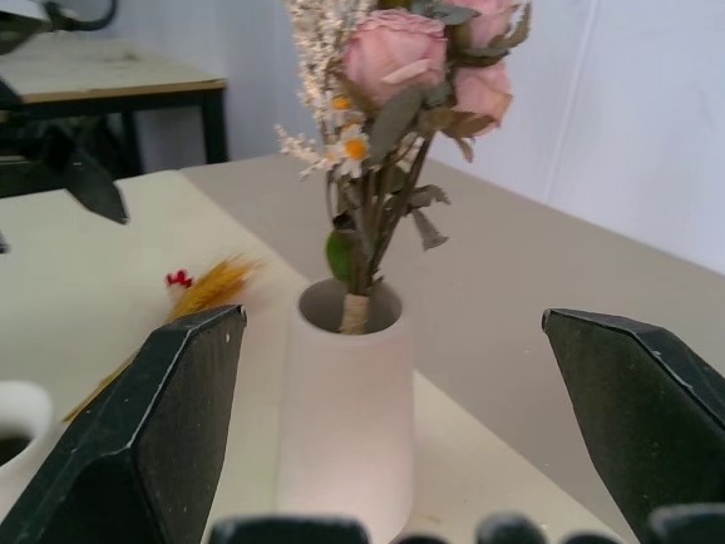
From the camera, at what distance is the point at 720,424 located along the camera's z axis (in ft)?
0.20

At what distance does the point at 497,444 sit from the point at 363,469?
14.6 cm

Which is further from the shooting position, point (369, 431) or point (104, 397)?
point (369, 431)

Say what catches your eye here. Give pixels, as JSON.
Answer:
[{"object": "dark-framed side table", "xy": [99, 79]}]

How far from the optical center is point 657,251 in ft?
2.06

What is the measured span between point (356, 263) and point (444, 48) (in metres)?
0.10

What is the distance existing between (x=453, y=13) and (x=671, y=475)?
0.17 meters

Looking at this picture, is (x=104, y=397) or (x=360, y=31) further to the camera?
(x=360, y=31)

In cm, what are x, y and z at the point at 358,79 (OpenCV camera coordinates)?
(-0.2, -7.1, 18.1)

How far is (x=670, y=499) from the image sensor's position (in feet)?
0.23

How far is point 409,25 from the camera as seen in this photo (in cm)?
16.7

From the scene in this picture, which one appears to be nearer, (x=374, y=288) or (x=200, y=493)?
(x=200, y=493)

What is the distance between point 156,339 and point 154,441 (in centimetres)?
1.8

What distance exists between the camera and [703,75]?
1.731ft

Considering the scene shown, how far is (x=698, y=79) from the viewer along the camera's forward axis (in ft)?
1.75

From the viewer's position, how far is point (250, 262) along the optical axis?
53.3 centimetres

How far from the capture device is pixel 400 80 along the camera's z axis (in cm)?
17.2

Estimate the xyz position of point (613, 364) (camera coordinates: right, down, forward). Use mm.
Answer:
(41, 15, 81)
